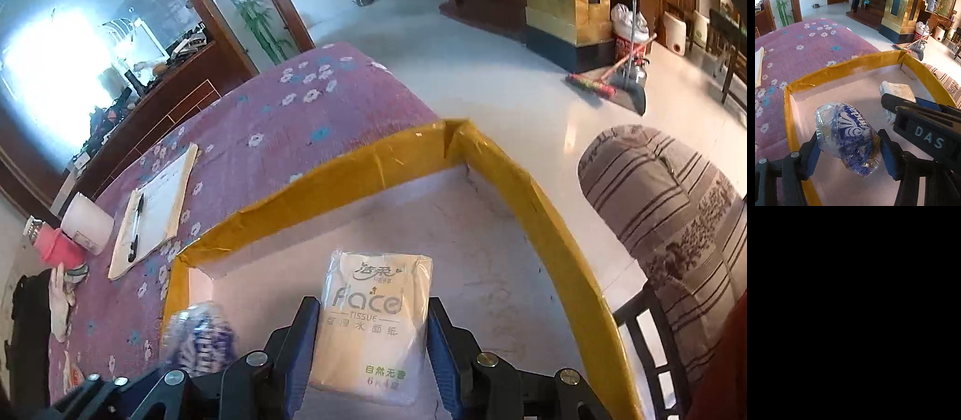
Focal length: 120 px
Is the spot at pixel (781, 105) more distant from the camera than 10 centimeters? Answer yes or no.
Yes.
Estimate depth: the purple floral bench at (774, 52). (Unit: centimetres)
25.3 centimeters.
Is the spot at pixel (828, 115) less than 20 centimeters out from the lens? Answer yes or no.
Yes.
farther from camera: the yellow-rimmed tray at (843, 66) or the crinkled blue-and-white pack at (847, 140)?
The yellow-rimmed tray.
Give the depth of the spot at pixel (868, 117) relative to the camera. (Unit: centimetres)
17.1 centimeters.
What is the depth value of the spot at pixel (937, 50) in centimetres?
196.9 centimeters.
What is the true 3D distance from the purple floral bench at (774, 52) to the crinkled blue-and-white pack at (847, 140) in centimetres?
33.3 centimeters.
